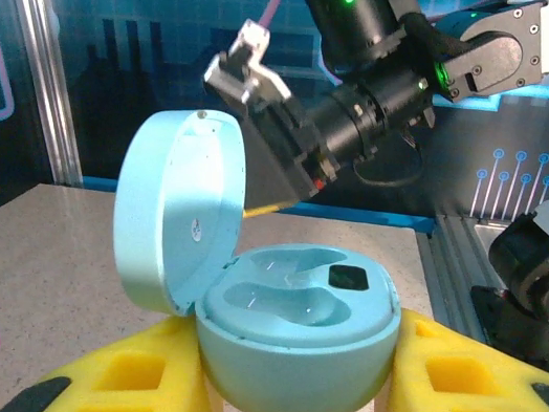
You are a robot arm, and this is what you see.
depth at point x=38, y=344 (centimeters) ... 45.0
depth to the light-blue charging case at x=292, y=326 (centimeters) ... 6.7
point x=55, y=9 distance to camera (centimeters) ... 70.5
point x=394, y=4 distance from lens (centimeters) ... 27.5
3D distance between the light-blue charging case at x=292, y=326 and point x=394, y=4 (centimeters) ... 27.6
point x=271, y=283-point x=193, y=26 closer to camera ... point x=271, y=283
point x=19, y=64 observed depth (centimeters) ... 70.4
range to point x=535, y=24 (centimeters) ... 26.7
